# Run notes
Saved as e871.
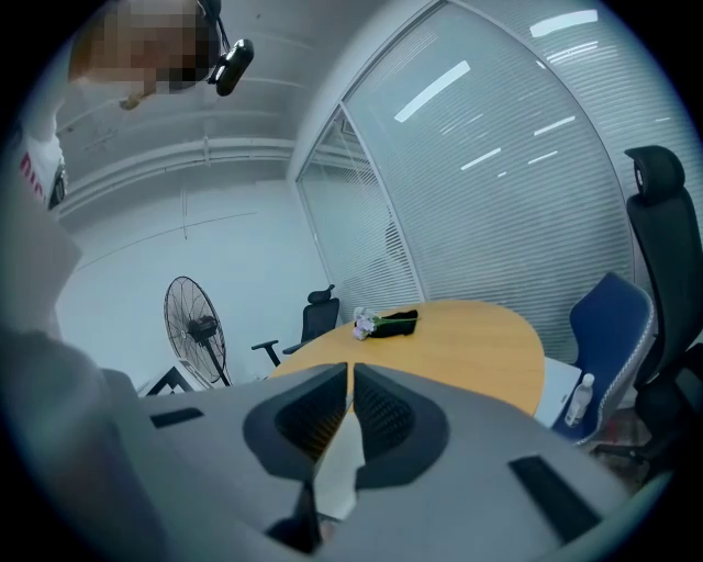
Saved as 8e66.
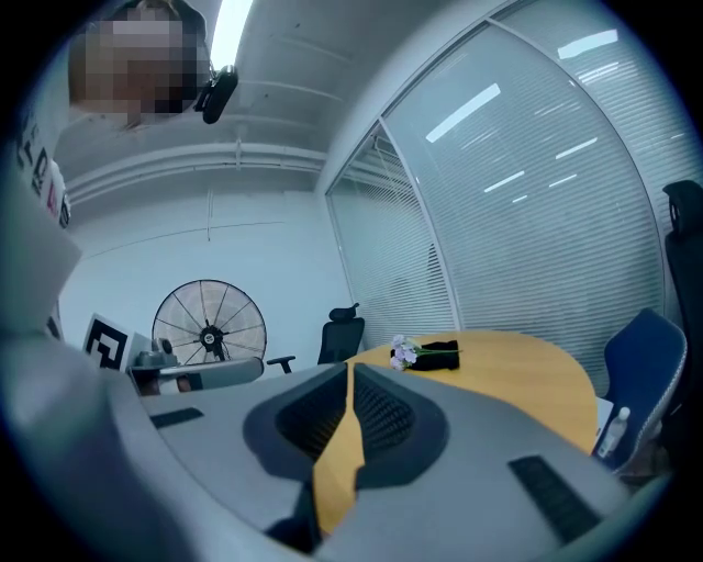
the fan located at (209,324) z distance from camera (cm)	88
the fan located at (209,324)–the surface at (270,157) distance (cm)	181
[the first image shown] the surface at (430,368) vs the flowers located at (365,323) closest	surface at (430,368)
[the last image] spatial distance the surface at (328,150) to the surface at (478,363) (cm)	236
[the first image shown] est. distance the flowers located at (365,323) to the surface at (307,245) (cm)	154
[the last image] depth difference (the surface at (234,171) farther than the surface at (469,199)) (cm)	96
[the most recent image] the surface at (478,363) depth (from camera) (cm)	48
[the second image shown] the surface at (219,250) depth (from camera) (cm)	143
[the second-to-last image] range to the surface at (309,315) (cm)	161
